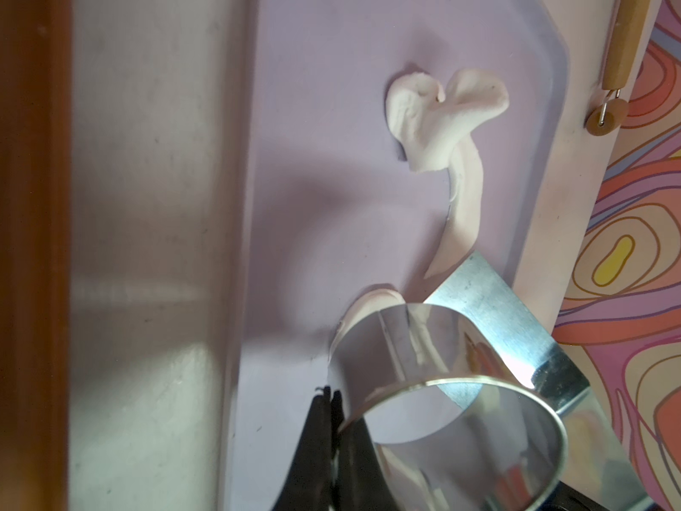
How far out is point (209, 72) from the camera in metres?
0.079

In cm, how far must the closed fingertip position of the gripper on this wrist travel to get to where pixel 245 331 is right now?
4.3

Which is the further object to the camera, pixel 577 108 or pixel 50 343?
pixel 577 108

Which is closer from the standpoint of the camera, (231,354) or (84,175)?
(84,175)

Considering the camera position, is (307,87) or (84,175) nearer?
(84,175)

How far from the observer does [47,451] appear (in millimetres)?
77

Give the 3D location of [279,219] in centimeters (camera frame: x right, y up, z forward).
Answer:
(-2.3, 1.3, 10.6)

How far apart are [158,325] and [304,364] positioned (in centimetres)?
6.8

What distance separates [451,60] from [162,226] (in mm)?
152

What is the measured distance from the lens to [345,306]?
0.474 ft

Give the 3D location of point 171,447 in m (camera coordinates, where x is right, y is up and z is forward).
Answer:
(-0.063, -0.067, 0.105)

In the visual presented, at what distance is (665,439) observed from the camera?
49.9 cm

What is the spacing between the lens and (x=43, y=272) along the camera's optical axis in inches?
2.62

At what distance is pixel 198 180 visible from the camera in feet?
0.279

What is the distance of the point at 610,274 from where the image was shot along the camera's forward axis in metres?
0.543

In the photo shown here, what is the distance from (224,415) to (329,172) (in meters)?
0.102

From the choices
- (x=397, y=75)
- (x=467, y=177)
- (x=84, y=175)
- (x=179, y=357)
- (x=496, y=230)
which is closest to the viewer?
(x=84, y=175)

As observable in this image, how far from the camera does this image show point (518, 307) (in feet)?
0.635

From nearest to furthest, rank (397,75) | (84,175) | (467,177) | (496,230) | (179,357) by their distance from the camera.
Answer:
(84,175) → (179,357) → (397,75) → (467,177) → (496,230)

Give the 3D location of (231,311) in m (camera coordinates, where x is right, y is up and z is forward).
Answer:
(-0.041, -0.020, 0.105)

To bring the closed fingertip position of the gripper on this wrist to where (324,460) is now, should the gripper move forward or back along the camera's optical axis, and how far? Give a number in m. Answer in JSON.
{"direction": "back", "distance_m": 0.028}

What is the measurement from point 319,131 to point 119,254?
7.5 cm

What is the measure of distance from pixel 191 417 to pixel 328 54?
5.32 inches

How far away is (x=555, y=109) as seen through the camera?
9.57 inches

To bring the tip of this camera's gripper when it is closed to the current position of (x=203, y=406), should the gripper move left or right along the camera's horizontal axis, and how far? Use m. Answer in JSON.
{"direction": "left", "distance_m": 0.050}

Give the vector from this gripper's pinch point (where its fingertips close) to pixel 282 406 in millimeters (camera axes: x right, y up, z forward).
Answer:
(-25, -18, 39)

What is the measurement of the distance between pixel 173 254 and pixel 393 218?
102 millimetres
